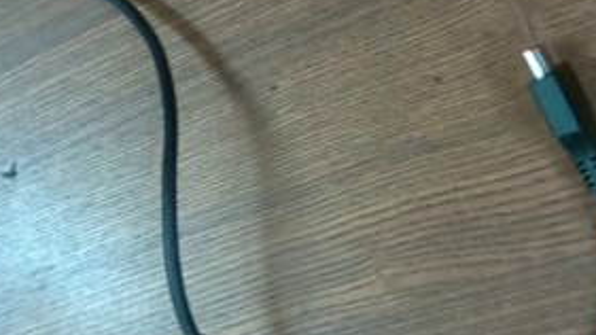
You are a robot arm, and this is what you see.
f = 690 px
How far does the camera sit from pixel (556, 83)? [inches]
9.1 inches.
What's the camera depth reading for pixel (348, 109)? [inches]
10.5 inches.
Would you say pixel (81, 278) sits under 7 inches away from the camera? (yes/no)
No.
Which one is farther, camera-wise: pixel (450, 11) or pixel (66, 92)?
Pixel (66, 92).
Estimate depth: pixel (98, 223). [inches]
11.6 inches.
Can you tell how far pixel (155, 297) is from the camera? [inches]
11.4 inches.
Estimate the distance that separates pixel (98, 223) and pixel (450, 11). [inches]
6.7 inches.
